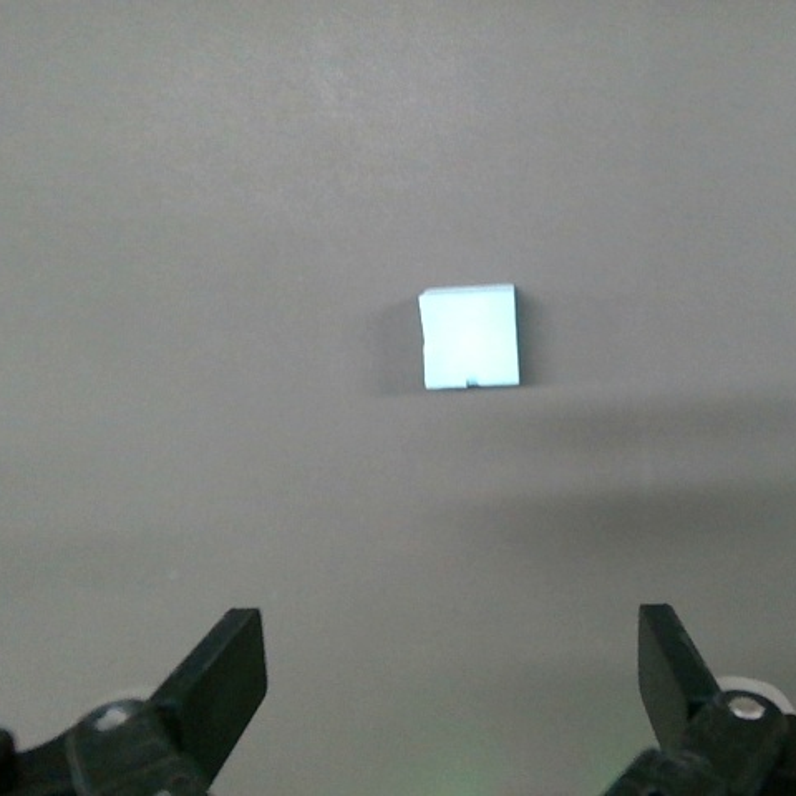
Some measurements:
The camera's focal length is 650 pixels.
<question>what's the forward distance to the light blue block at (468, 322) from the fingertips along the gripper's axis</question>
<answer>Something like 24.5 centimetres.</answer>
